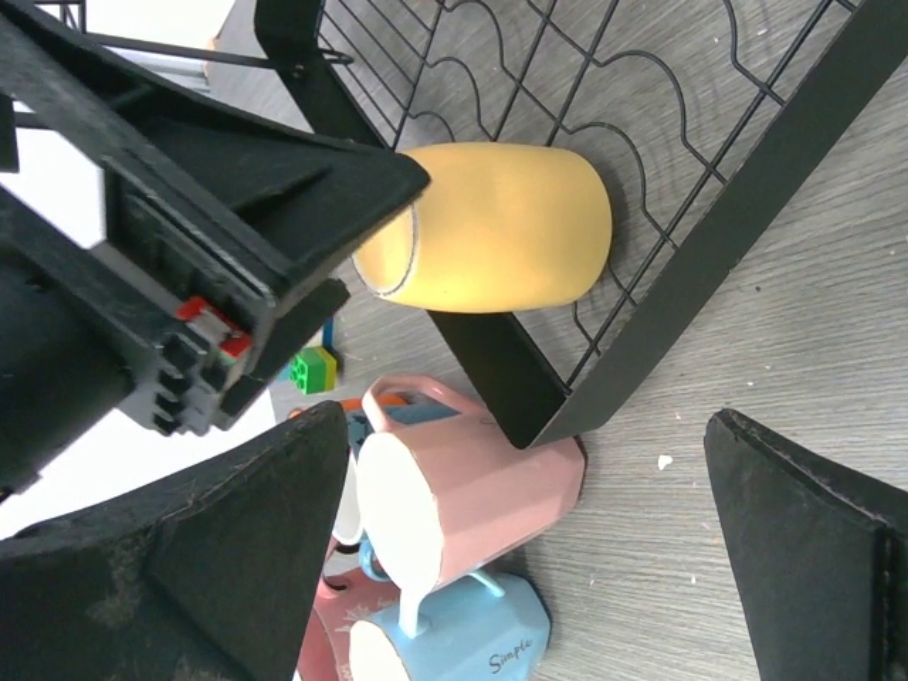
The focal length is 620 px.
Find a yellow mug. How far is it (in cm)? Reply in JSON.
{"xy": [497, 247], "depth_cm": 25.4}
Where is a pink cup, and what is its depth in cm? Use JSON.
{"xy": [463, 495], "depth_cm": 29.2}
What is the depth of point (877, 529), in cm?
7.6
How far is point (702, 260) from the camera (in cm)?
22.9
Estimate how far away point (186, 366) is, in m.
0.162
